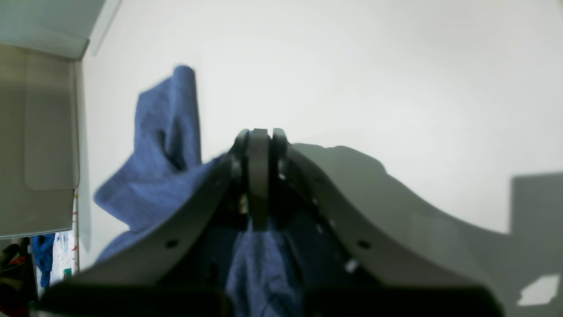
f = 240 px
Input: Give the depth of pixel (370, 199) relative to the camera. No need to be exact.
Output: Looks like 142 millimetres.
Input: Is it pixel (439, 36) or pixel (553, 205) that's farther from the camera?
Output: Pixel (439, 36) is further away.
Input: Can you tell if pixel (551, 125) is closer to the camera than pixel (426, 51)? Reply YES or NO.
Output: YES
Input: Looking at this photo, what's the depth of pixel (466, 127)? No need to be exact.
Output: Somewhere near 116 millimetres.
Input: Find the depth of pixel (533, 261). No need to be exact.
Output: Depth: 98 millimetres.
